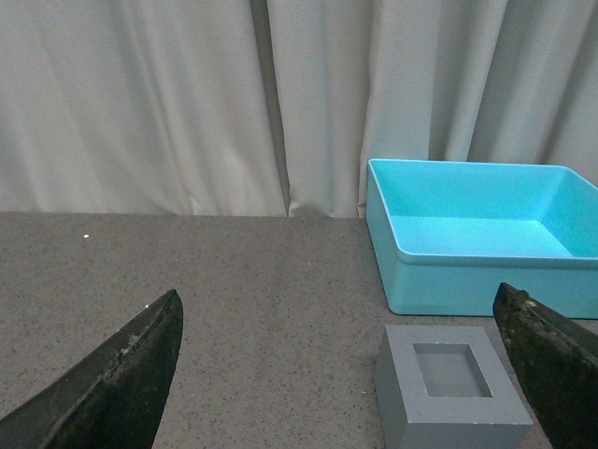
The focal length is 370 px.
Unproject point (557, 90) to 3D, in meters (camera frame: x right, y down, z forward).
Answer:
(0.394, -0.213, 0.563)

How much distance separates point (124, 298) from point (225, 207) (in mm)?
226

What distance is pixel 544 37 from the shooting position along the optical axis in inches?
19.82

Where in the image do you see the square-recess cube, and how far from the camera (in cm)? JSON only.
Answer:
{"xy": [452, 384], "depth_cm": 30.7}

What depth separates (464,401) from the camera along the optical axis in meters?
0.273

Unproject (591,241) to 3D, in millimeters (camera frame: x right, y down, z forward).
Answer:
(420, 16, 529)

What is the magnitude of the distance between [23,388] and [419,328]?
38.3 centimetres

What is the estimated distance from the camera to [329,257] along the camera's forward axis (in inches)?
21.35

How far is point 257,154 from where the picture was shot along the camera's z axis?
0.565 m

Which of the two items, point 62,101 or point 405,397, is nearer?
point 405,397

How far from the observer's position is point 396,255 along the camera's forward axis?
0.407 m

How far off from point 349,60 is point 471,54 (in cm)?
16.5

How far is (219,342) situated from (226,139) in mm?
302

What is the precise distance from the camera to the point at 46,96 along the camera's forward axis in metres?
0.523

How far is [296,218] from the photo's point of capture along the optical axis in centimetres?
62.9

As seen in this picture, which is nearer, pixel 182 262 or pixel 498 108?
pixel 182 262

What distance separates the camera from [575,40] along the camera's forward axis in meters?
0.521

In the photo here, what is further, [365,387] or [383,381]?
[365,387]
